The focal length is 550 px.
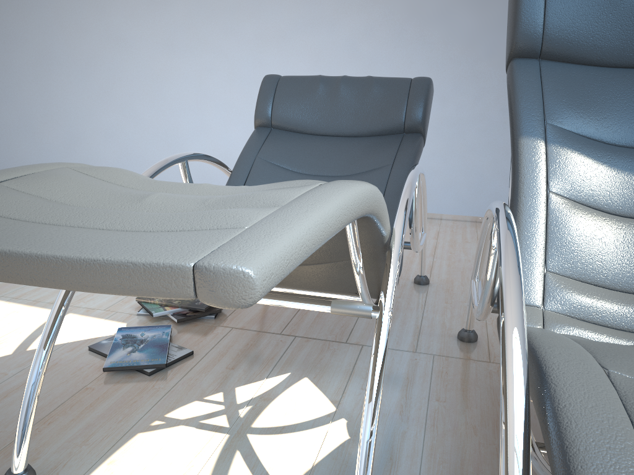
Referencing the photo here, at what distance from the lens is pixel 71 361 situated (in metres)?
1.80

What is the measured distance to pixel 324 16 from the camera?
3.96 metres

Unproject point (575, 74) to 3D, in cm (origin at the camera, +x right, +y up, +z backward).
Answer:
(70, 44, -149)

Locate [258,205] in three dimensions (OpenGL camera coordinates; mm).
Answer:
(-89, 50, -837)

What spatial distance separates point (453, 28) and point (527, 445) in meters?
3.64

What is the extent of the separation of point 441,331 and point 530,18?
114cm

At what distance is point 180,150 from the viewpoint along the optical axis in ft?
14.8

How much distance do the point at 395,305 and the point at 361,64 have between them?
224cm

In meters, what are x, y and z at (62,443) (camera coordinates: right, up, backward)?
(-0.64, -0.52, -1.38)

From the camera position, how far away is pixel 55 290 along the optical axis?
2433 millimetres

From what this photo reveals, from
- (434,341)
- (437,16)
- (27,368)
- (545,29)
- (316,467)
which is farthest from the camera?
(437,16)

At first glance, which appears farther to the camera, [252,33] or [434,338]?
[252,33]

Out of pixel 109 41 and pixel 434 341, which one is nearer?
pixel 434 341

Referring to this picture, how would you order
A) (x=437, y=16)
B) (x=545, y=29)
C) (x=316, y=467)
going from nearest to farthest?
1. (x=316, y=467)
2. (x=545, y=29)
3. (x=437, y=16)

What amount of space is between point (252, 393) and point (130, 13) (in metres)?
3.72

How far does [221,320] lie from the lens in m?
2.16

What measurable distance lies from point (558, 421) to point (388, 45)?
12.1ft

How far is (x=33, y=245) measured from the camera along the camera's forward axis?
2.13 feet

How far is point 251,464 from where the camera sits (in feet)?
4.32

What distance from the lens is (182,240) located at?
2.17 ft

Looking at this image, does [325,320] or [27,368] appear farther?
[325,320]

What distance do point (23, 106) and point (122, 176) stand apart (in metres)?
4.37

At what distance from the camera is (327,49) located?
4.01m
